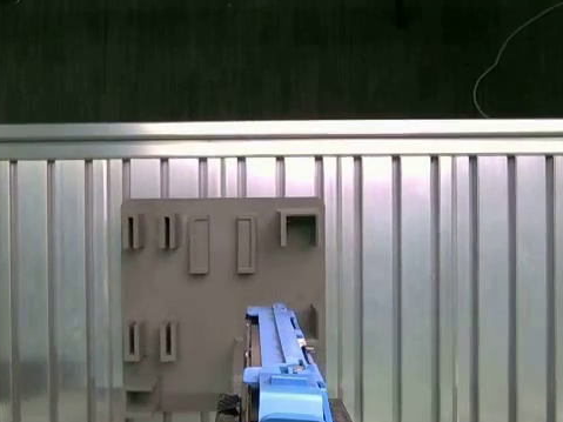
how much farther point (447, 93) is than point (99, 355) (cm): 86
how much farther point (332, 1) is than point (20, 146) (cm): 84
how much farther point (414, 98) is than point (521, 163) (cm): 82
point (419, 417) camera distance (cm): 49
